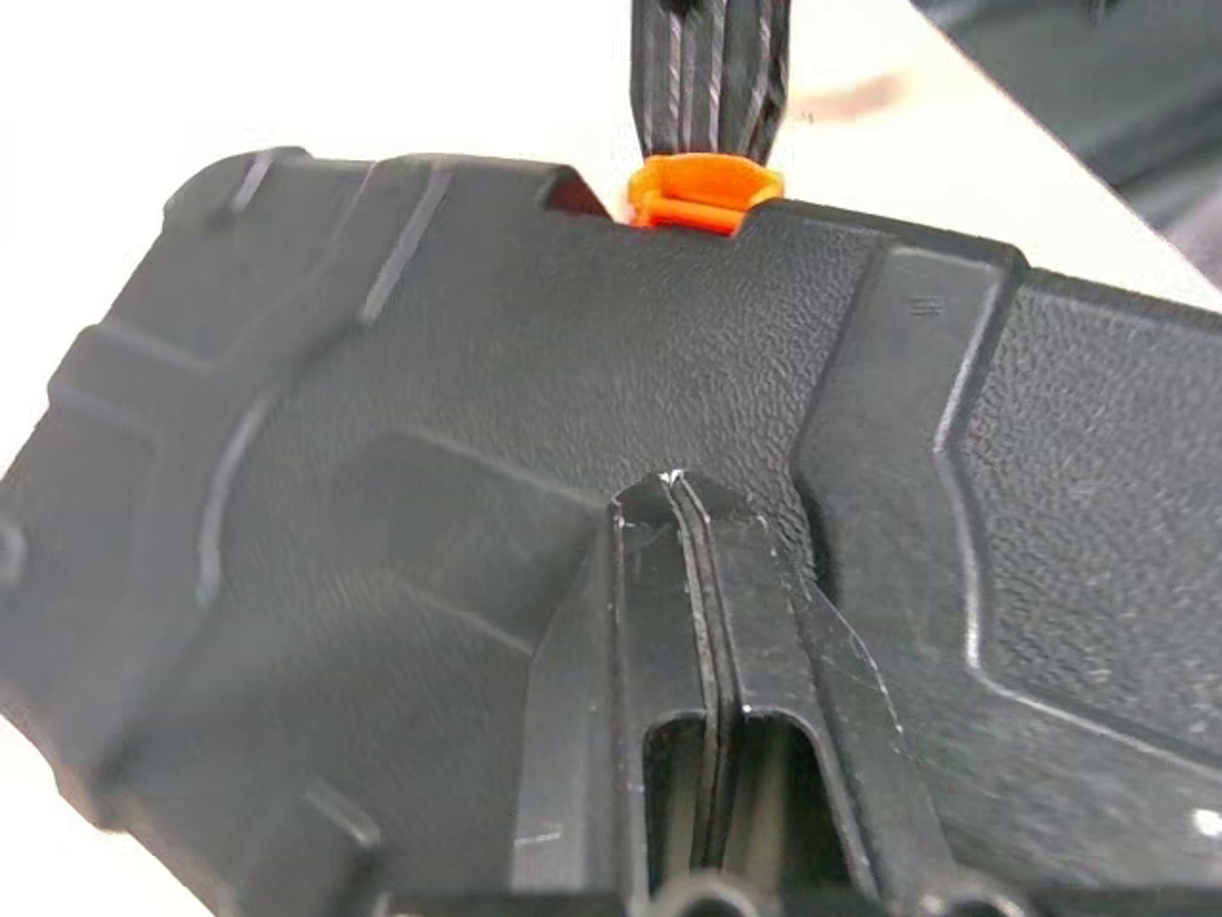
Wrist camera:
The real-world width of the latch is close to 13 millimetres.
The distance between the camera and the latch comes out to 133 millimetres.
